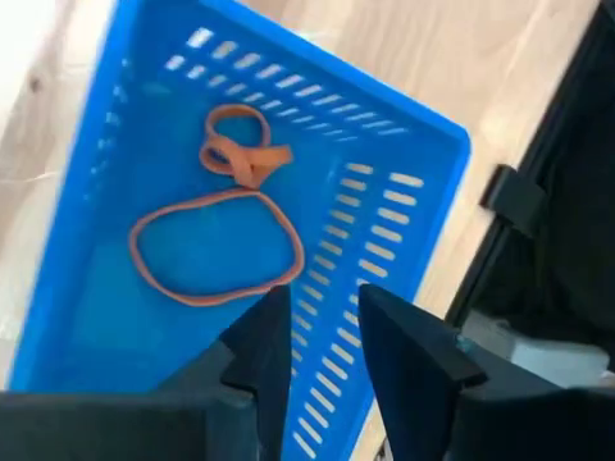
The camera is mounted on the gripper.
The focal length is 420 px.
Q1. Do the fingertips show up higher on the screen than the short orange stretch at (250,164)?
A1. No.

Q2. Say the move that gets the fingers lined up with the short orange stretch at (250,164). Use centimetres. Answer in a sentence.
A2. Lining up the fingers on the short orange stretch at (250,164) means moving them 2.3 cm left and 2.7 cm up.

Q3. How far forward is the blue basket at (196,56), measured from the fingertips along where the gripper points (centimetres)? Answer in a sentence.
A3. Looking down the gripper's axis, the fingertips are behind the blue basket at (196,56) by 3.2 cm.

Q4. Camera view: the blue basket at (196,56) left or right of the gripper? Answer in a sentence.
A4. The blue basket at (196,56) is positioned to the gripper's left.

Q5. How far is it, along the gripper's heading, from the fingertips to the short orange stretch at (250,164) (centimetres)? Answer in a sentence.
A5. The forward distance from the fingertips along the tool axis to the short orange stretch at (250,164) is 5.6 cm.

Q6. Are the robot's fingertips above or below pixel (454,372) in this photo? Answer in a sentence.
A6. In the photo, the robot's fingertips are above pixel (454,372).

